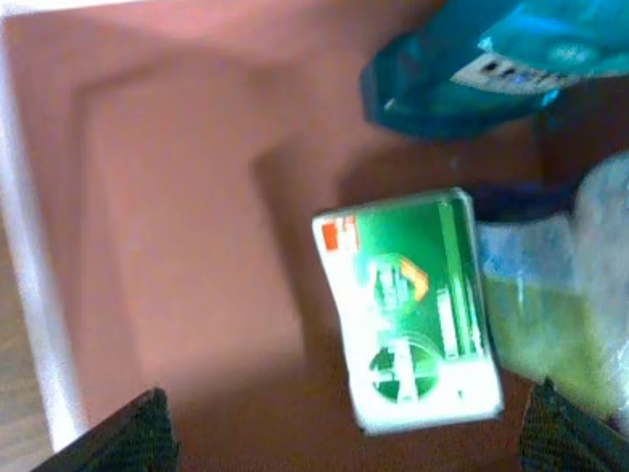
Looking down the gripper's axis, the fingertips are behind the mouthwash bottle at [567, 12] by 5.6 cm.
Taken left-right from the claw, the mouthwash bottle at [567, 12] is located 4.9 cm to the right.
